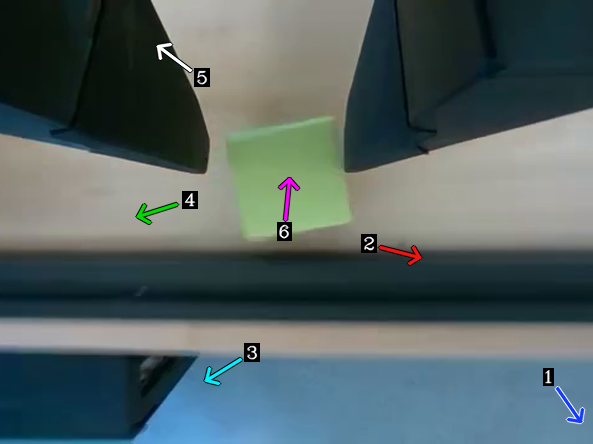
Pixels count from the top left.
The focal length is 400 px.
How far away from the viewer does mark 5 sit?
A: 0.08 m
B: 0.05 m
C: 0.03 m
A: 0.08 m

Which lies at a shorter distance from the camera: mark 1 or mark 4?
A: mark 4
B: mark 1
A: mark 4

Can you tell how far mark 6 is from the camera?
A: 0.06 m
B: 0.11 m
B: 0.11 m

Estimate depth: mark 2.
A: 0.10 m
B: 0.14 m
B: 0.14 m

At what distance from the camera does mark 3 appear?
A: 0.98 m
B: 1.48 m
A: 0.98 m

